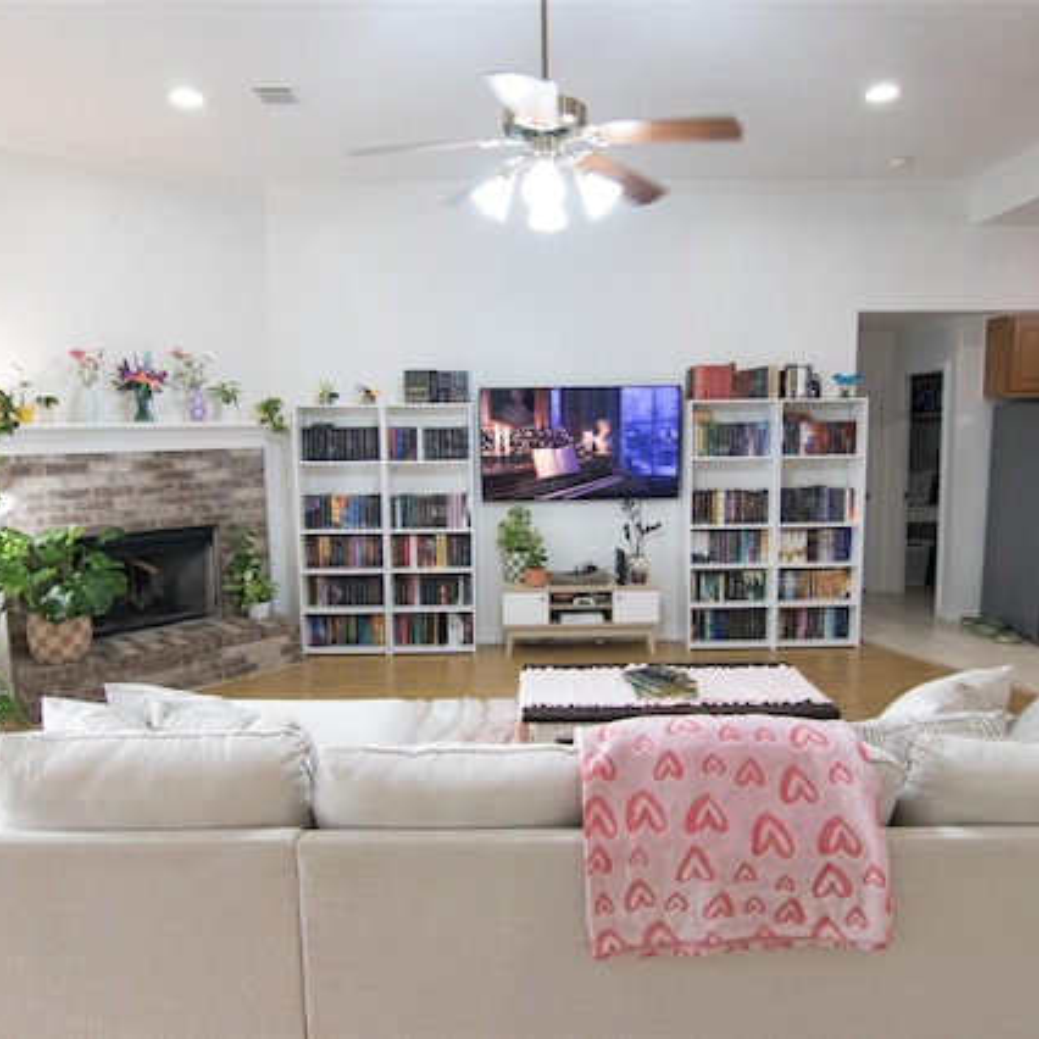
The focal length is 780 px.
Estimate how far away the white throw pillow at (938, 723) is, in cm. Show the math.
Edges: (858, 734), (1010, 720)
Physical size ≈ 37.4 cm
Apparent size = sqrt((1010 - 858)^2 + (734 - 720)^2) = 153 px
Distance from the camera = focal length * physical size / apparent size = 780 * 37.4 / 153 = 190.7 cm
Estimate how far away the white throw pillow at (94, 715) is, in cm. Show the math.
Edges: (41, 726), (148, 728)
Physical size ≈ 27.7 cm
Apparent size = sqrt((148 - 41)^2 + (728 - 726)^2) = 107 px
Distance from the camera = focal length * physical size / apparent size = 780 * 27.7 / 107 = 201.9 cm
